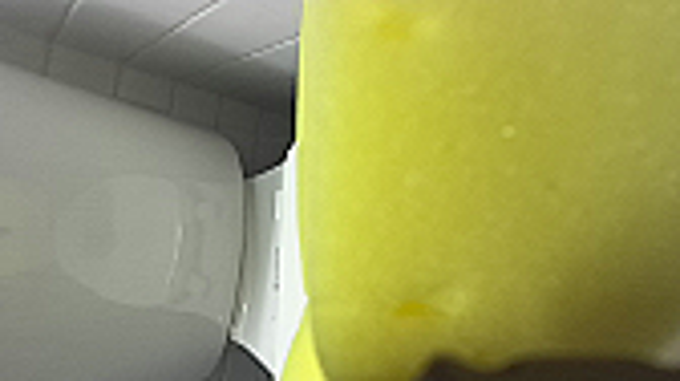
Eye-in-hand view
Which one is more distant from the lens: the spot at (147, 261) or the spot at (50, 293)?
Between the spot at (147, 261) and the spot at (50, 293), the greater distance from the camera belongs to the spot at (147, 261).

Give the depth of the spot at (257, 318) relative to the camera.
From the look of it, the spot at (257, 318) is 45.9 cm from the camera.

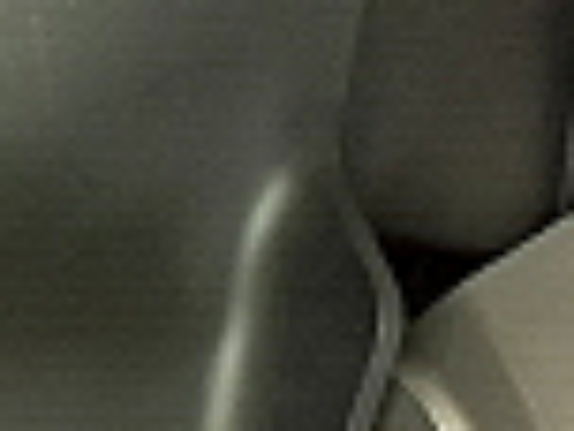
Which one is more distant from the lens: the spot at (396, 260) or the spot at (479, 321)?
Between the spot at (396, 260) and the spot at (479, 321), the greater distance from the camera belongs to the spot at (396, 260).

Give the depth of the spot at (396, 298) relative to the camera.
From the look of it, the spot at (396, 298) is 23.0 cm from the camera.

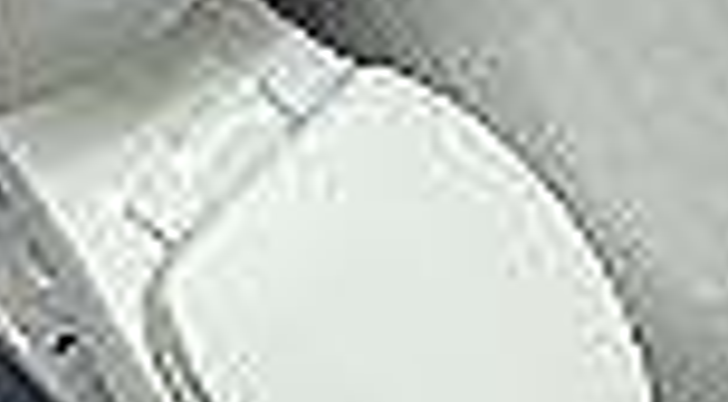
Which one is more distant from the lens: the spot at (253, 43) or the spot at (33, 129)?
Between the spot at (253, 43) and the spot at (33, 129), the greater distance from the camera belongs to the spot at (253, 43).

Give the depth of the spot at (43, 71) relative to the camera.
From the look of it, the spot at (43, 71) is 56.4 cm from the camera.

